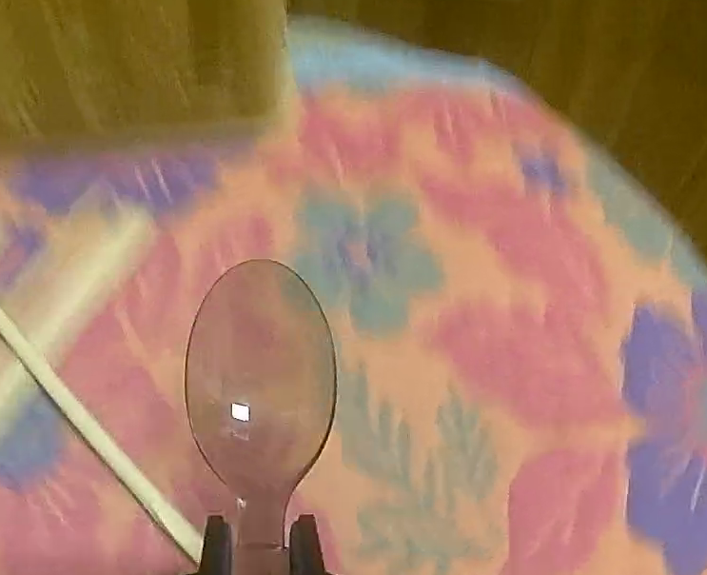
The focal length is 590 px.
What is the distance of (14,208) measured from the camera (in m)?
0.224

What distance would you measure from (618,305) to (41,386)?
0.715 feet

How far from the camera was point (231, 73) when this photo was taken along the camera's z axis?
221 mm

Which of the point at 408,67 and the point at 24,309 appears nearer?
the point at 24,309

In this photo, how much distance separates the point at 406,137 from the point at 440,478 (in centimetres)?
15.1

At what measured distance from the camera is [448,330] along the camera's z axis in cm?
20.3

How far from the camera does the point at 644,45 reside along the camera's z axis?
387 mm

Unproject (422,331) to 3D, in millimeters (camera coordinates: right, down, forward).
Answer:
(24, 15, 202)

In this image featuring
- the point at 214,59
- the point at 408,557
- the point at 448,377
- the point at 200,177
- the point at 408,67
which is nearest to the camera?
the point at 408,557

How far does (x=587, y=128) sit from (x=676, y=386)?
12.70 inches

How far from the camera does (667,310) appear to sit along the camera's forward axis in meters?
0.218

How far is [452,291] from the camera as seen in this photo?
0.212 meters

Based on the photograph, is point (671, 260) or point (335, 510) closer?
point (335, 510)

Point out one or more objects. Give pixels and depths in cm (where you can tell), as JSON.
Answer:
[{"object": "clear plastic spoon", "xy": [260, 372]}, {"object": "floral cloth", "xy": [598, 445], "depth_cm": 18.4}]

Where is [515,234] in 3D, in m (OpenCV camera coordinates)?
(0.065, -0.023, 0.231)

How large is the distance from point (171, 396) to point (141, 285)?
0.047m

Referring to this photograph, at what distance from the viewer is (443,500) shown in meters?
0.169

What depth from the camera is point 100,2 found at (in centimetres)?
18.2
